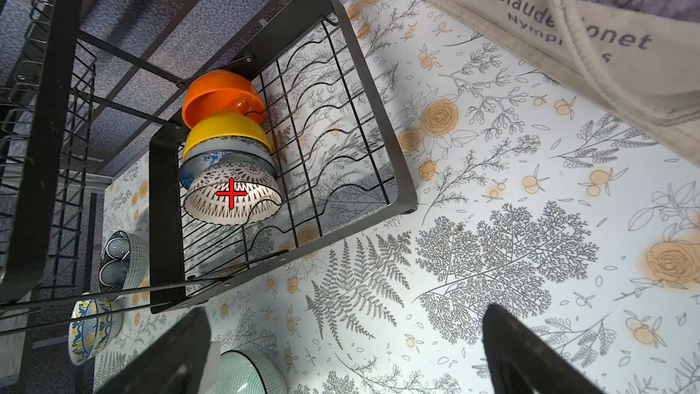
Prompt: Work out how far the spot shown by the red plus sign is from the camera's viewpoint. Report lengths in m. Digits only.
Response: 0.393

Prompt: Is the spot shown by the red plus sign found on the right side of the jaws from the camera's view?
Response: nope

